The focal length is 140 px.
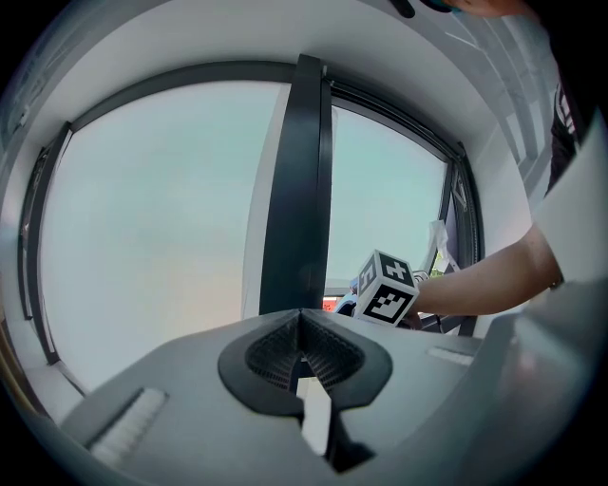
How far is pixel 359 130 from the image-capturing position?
0.470 meters

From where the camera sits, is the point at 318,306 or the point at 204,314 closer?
the point at 318,306

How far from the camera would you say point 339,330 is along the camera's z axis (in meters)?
0.074

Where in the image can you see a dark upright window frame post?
[297, 180]

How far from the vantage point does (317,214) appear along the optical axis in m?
0.257

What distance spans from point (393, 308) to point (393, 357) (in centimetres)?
14.5

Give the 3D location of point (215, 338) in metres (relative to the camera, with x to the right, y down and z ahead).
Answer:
(-0.047, 0.052, 0.062)

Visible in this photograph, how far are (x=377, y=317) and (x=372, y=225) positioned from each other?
48.5 centimetres

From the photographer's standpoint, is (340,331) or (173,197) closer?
(340,331)

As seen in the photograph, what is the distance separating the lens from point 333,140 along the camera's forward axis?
1.513ft

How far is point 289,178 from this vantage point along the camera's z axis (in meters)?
0.225

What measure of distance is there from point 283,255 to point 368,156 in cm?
55.6

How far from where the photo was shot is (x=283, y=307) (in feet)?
0.691

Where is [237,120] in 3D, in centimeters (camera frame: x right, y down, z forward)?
(-22.0, -41.1, 36.8)

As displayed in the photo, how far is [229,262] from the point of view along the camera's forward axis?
1.365ft

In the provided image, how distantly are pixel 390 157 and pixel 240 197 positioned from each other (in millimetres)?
635

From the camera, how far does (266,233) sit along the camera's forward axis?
211 mm

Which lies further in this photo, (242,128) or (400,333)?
(242,128)
